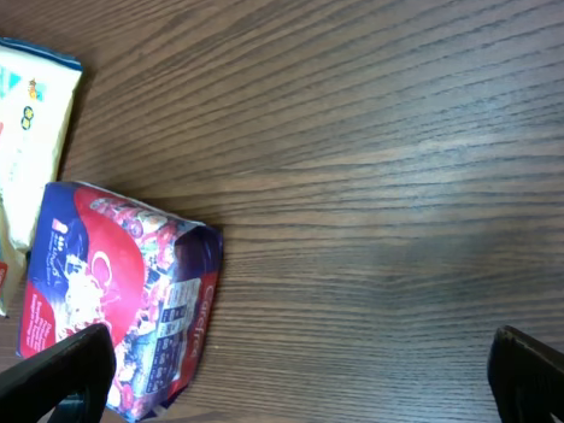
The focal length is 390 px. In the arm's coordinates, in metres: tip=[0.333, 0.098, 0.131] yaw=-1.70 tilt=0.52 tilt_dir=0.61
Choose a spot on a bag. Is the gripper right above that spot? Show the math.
Bag: pixel (1, 105)
Spot straight below the gripper: (388, 253)
Gap right in the picture ~ -0.304 m
Gap up in the picture ~ 0.102 m
Picture right, in the arm's axes = (cos(yaw), sin(yaw)) = (cos(-1.70), sin(-1.70)) = (-0.129, -0.992)
Picture up, in the arm's axes = (-sin(yaw), cos(yaw)) = (0.992, -0.129)
Move = gap right * picture right + gap up * picture up = -0.304 * (-0.129, -0.992) + 0.102 * (0.992, -0.129) = (0.140, 0.288) m
New position = tip + move = (0.333, 0.098) + (0.140, 0.288) = (0.473, 0.386) m
Length of the move = sqrt(0.140**2 + 0.288**2) = 0.320 m
Lined up (within 0.02 m)? 0.320 >= 0.02, so no
